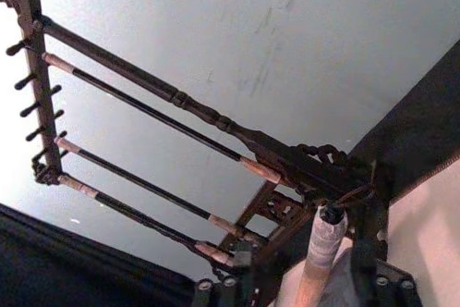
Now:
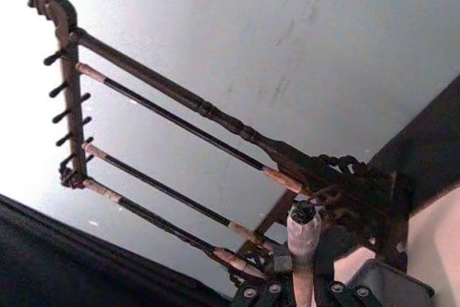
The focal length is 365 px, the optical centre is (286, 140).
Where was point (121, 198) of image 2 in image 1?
[98, 193]
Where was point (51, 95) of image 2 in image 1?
[17, 88]
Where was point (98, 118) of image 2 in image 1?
[70, 111]
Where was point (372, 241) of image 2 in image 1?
[352, 230]
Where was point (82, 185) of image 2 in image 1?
[57, 181]
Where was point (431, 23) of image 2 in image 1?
[409, 10]
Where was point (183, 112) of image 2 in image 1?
[157, 103]
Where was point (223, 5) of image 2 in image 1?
out of view
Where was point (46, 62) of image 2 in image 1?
[9, 52]
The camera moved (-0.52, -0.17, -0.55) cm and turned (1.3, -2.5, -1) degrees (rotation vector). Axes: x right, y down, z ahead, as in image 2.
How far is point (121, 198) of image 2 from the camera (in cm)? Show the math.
In image 1: (98, 193)
Lens distortion: small
Corrected for the turn = (98, 193) rotated by (-1.3, 2.5, 1) degrees = (116, 197)
Shift in x = 116 - 121 = -5 px, too small to triangulate
Estimated depth ≈ 46.0 cm
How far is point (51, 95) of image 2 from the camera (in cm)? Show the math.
In image 1: (17, 88)
Lens distortion: small
Corrected for the turn = (17, 88) rotated by (-1.3, 2.5, 1) degrees = (42, 93)
Shift in x = 42 - 51 = -9 px, too small to triangulate
Estimated depth ≈ 32.7 cm
